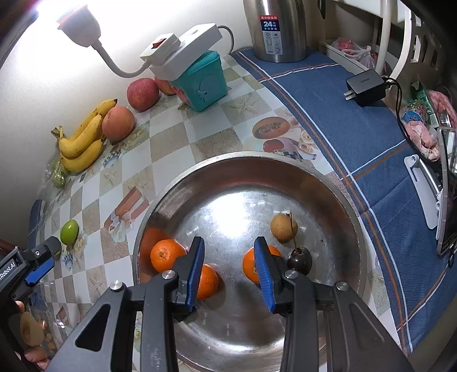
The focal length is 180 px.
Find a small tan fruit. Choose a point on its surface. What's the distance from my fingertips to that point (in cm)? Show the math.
Where the fingertips would meet: at (229, 244), depth ~ 12.9 cm
Small tan fruit: at (281, 227), depth ~ 15.1 cm
Forward = object depth - fingertip depth = 15.1 - 12.9 = 2.2 cm
Right of the fingertips ~ 4.8 cm
Down from the fingertips ~ -0.8 cm
Total distance = sqrt(forward**2 + right**2 + down**2) = sqrt(2.2**2 + 4.8**2 + (-0.8)**2) = 5.3 cm
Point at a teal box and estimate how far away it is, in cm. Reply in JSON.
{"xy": [202, 82], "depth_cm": 22.0}
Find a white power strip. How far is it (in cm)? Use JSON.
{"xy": [183, 48], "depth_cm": 15.9}
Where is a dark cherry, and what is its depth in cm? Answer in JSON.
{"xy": [300, 260], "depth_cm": 13.8}
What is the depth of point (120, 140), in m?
0.30
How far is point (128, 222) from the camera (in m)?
0.22
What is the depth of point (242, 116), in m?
0.24
